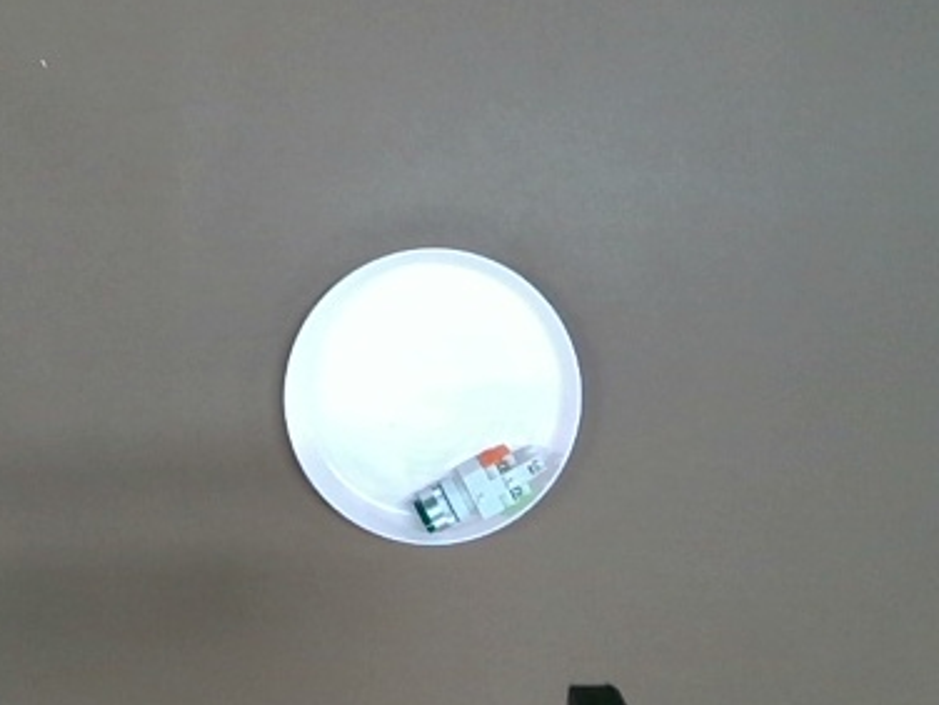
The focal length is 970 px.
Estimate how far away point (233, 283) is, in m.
0.613
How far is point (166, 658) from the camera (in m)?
0.627
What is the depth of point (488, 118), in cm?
60.6
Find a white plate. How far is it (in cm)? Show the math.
Pixel: (433, 356)
Edges: (285, 396), (580, 396)
Size in the image = 580 − 285 = 295 px
Actual size ≈ 18.4 cm
Distance = focal length × actual size / size in the image = 970 × 18.4 / 295 = 60.5 cm
